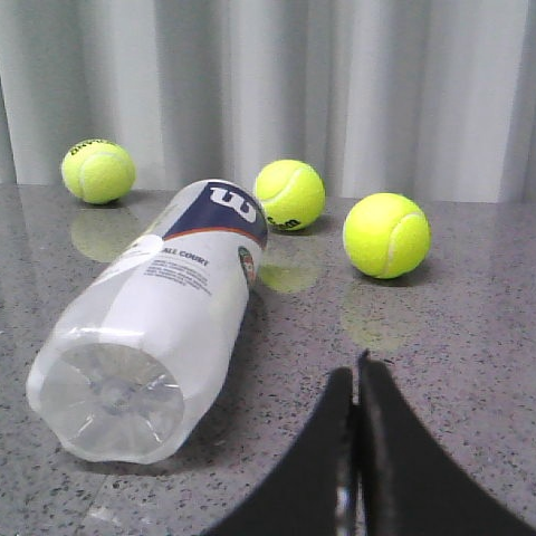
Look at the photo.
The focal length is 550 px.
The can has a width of 3 in.
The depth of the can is 9 in.
